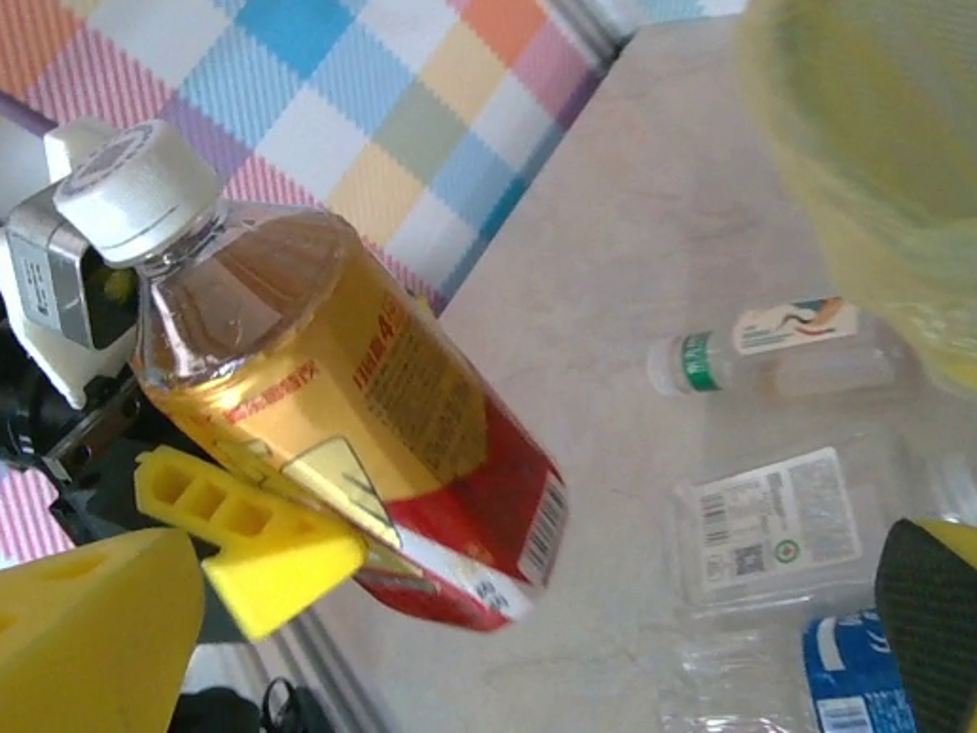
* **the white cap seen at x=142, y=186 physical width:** 2.9 centimeters
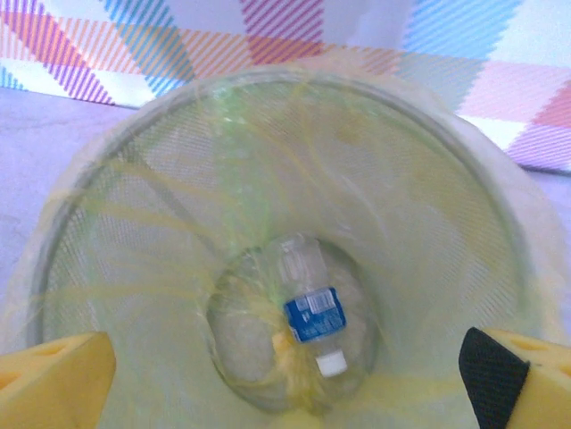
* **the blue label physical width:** 6.1 centimeters
